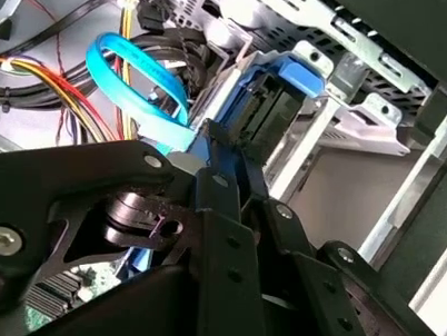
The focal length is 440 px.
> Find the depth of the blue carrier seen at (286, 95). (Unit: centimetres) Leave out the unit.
17.9
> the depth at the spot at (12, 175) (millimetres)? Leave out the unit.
82
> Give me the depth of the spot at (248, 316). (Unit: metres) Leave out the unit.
0.074
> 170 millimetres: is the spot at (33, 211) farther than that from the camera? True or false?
False
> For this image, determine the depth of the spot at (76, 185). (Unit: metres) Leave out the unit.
0.088
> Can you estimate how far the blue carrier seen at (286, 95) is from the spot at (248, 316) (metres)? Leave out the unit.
0.120
